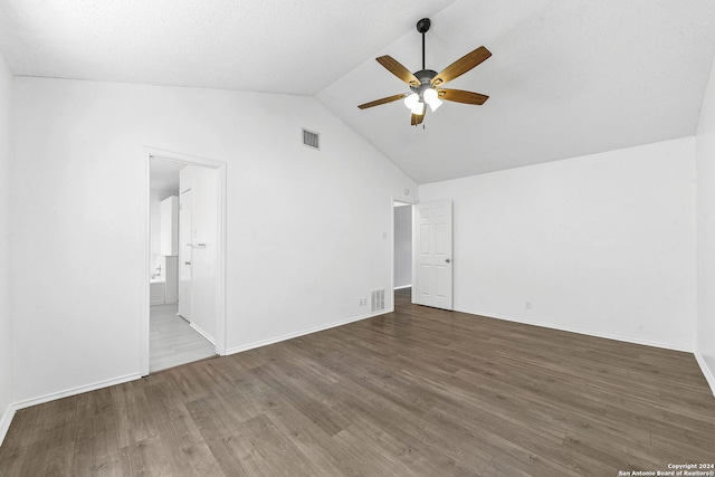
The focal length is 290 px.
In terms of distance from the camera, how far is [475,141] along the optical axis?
432 cm

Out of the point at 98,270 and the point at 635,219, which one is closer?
the point at 98,270

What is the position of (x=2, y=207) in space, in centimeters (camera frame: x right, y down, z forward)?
(-252, -22, 205)

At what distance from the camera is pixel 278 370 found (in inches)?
115

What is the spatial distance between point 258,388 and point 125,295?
1514 millimetres

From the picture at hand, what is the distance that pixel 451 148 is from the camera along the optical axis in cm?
462

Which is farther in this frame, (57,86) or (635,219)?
(635,219)

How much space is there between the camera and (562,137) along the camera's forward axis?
385 centimetres

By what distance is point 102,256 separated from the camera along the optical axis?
2.58 meters

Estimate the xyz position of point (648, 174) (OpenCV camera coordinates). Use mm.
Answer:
(3675, -804, 3643)

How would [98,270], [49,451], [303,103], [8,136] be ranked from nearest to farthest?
[49,451] < [8,136] < [98,270] < [303,103]

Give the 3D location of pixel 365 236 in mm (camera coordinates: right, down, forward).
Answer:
(144, -38, 4949)

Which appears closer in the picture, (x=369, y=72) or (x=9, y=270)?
(x=9, y=270)

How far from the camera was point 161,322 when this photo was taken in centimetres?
454

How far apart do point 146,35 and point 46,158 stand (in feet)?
4.42

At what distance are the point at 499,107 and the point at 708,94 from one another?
1768 millimetres

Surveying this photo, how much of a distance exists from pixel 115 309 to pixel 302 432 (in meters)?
2.07

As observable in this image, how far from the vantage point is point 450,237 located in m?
5.48

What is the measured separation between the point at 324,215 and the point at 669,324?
459cm

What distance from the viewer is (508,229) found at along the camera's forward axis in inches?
190

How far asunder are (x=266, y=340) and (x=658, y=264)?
16.3ft

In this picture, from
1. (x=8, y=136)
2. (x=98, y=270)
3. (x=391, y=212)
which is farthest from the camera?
(x=391, y=212)

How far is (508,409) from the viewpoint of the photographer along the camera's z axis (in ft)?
7.31
